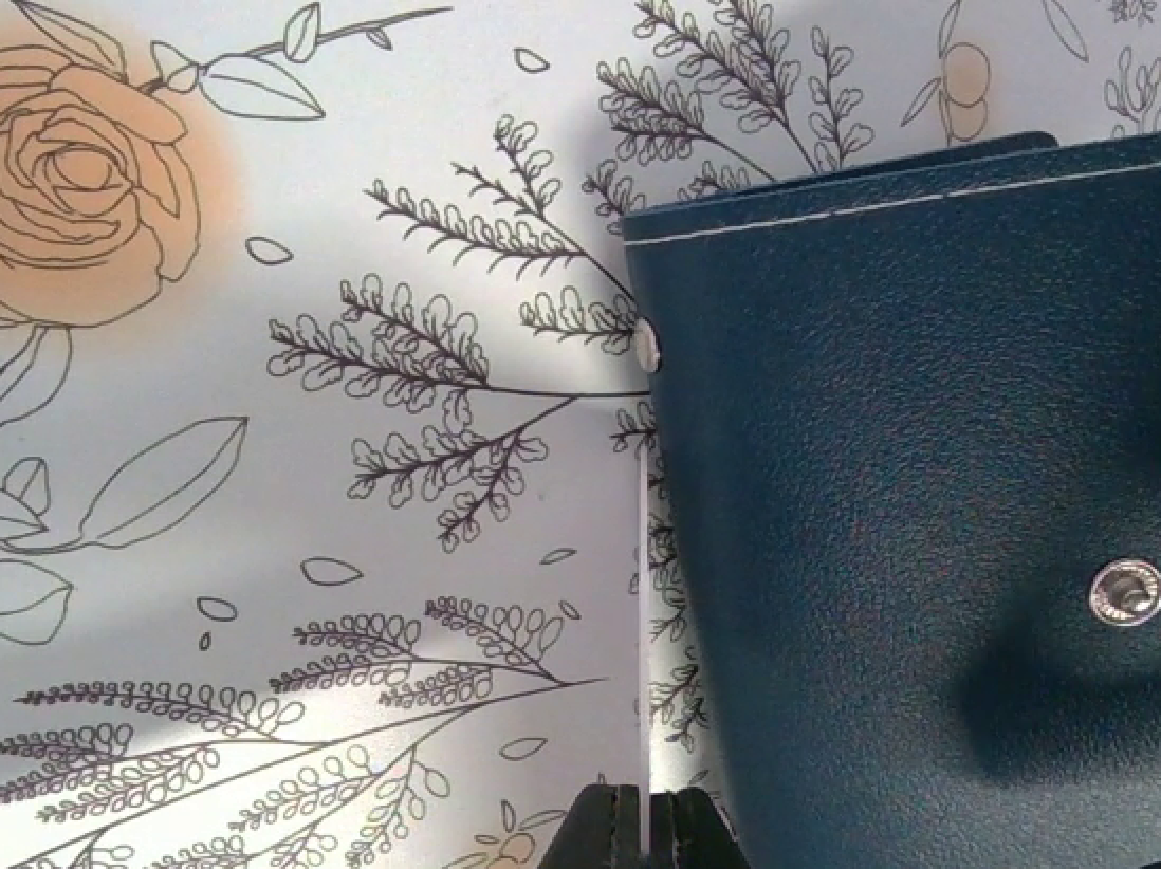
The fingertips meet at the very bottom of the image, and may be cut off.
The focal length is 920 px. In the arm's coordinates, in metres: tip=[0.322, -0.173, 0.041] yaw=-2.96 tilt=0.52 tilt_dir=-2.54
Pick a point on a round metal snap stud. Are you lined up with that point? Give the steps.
Round metal snap stud: at (1128, 597)
Spot straight below the gripper: (530, 707)
Error right in the picture ≈ 0.061 m
Error up in the picture ≈ 0.018 m
Picture right, in the arm's axes = (cos(yaw), sin(yaw)) = (cos(-2.96), sin(-2.96)) = (-0.984, -0.181)
Picture up, in the arm's axes = (-sin(yaw), cos(yaw)) = (0.181, -0.984)
Move = error right × picture right + error up × picture up = 0.061 × (-0.984, -0.181) + 0.018 × (0.181, -0.984) = (-0.057, -0.029) m
Goal = tip + move = (0.322, -0.173) + (-0.057, -0.029) = (0.265, -0.202) m
Distance to move = √((-0.057)² + (-0.029)²) = 0.064 m
Lined up (within 0.02 m)? 0.064 ≥ 0.02, so no
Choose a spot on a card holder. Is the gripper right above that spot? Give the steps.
Card holder: at (1016, 343)
Spot straight below the gripper: (530, 707)
Error right in the picture ≈ 0.046 m
Error up in the picture ≈ 0.050 m
Picture right, in the arm's axes = (cos(yaw), sin(yaw)) = (cos(-2.96), sin(-2.96)) = (-0.984, -0.181)
Picture up, in the arm's axes = (-sin(yaw), cos(yaw)) = (0.181, -0.984)
Move = error right × picture right + error up × picture up = 0.046 × (-0.984, -0.181) + 0.050 × (0.181, -0.984) = (-0.036, -0.058) m
Goal = tip + move = (0.322, -0.173) + (-0.036, -0.058) = (0.286, -0.231) m
Distance to move = √((-0.036)² + (-0.058)²) = 0.068 m
Lined up (within 0.02 m)? 0.068 ≥ 0.02, so no
